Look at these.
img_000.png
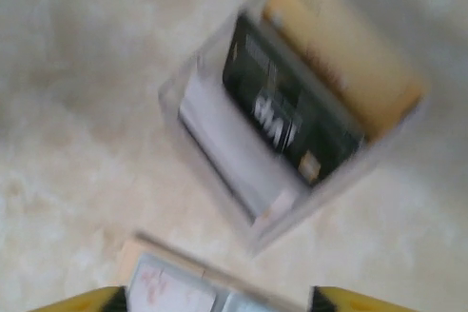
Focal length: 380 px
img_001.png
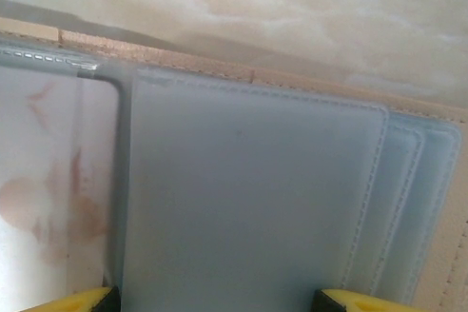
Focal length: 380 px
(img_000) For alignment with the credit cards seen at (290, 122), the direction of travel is right.
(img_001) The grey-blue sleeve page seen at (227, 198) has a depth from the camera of 81 mm.
